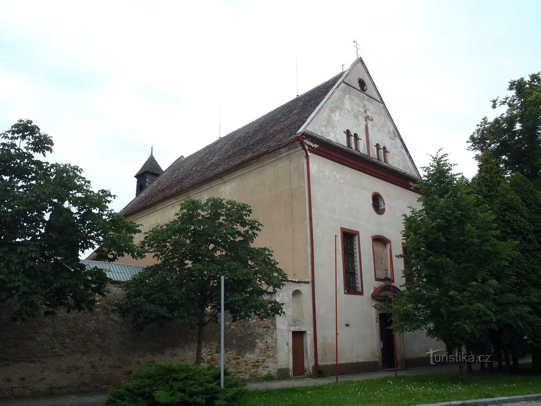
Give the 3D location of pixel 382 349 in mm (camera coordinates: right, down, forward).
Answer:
(4830, 6318, 20469)

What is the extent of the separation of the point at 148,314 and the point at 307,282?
24.4 feet

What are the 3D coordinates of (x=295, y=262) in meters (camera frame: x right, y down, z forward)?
(1.01, 2.38, 18.84)

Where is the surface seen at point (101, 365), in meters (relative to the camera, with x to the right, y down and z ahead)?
(-4.74, 4.55, 13.34)

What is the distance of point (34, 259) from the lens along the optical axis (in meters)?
9.92

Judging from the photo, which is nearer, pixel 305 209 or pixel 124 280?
pixel 124 280

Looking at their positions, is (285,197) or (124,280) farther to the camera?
(285,197)

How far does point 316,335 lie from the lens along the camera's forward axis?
58.0 ft

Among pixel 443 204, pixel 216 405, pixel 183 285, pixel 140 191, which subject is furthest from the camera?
pixel 140 191

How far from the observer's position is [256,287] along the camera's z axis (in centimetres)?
1284

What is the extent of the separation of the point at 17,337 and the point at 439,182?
14056mm

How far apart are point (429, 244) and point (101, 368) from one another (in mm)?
10999

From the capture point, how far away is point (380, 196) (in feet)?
76.1

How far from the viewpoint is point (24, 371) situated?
1194 centimetres

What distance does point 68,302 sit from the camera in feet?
37.3

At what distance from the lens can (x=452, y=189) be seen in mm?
16219

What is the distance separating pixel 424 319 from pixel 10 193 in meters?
12.3

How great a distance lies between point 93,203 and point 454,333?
1136 cm

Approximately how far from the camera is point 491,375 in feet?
54.3

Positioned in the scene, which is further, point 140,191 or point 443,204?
point 140,191

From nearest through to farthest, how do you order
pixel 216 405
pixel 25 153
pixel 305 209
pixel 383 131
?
pixel 216 405, pixel 25 153, pixel 305 209, pixel 383 131

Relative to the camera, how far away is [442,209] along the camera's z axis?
15719 millimetres

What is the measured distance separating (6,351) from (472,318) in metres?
13.1
